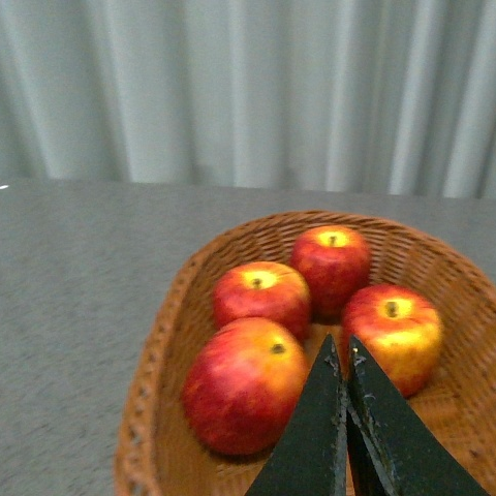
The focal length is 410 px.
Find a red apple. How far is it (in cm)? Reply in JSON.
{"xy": [269, 289], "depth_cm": 28.4}
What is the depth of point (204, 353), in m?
0.225
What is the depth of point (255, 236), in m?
0.389
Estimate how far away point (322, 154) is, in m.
0.645
